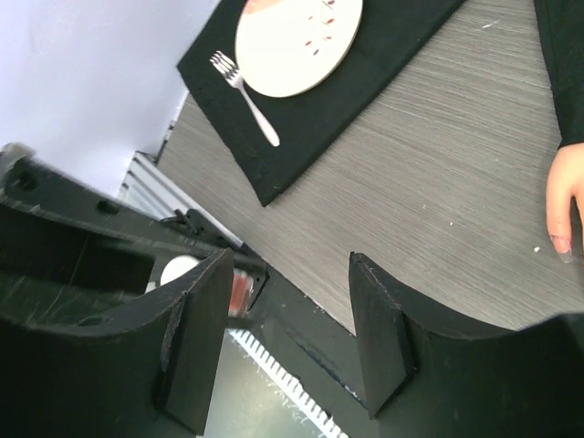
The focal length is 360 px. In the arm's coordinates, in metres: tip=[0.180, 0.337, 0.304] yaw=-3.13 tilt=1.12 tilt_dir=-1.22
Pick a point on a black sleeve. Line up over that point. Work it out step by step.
Black sleeve: pixel (560, 17)
Where the gripper would land: (441, 266)
Error right in the image ~ 0.120 m
Error up in the image ~ 0.219 m
Image right, in the arm's axes = (cos(yaw), sin(yaw)) = (cos(-3.13), sin(-3.13)) = (-1.000, -0.012)
Image up, in the arm's axes = (-sin(yaw), cos(yaw)) = (0.012, -1.000)
Move = error right * image right + error up * image up = 0.120 * (-1.000, -0.012) + 0.219 * (0.012, -1.000) = (-0.117, -0.220) m
Target = tip + move = (0.180, 0.337) + (-0.117, -0.220) = (0.063, 0.117) m
Length of the move = sqrt((-0.117)**2 + (-0.220)**2) = 0.249 m
Lined up to begin with (within 0.02 m)? 0.249 >= 0.02, so no
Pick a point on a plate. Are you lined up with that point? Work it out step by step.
Plate: pixel (293, 43)
Where the gripper would land: (441, 266)
Error right in the image ~ -0.173 m
Error up in the image ~ 0.309 m
Image right, in the arm's axes = (cos(yaw), sin(yaw)) = (cos(-3.13), sin(-3.13)) = (-1.000, -0.012)
Image up, in the arm's axes = (-sin(yaw), cos(yaw)) = (0.012, -1.000)
Move = error right * image right + error up * image up = -0.173 * (-1.000, -0.012) + 0.309 * (0.012, -1.000) = (0.177, -0.307) m
Target = tip + move = (0.180, 0.337) + (0.177, -0.307) = (0.357, 0.030) m
Length of the move = sqrt(0.177**2 + (-0.307)**2) = 0.354 m
Lined up (within 0.02 m)? 0.354 >= 0.02, so no
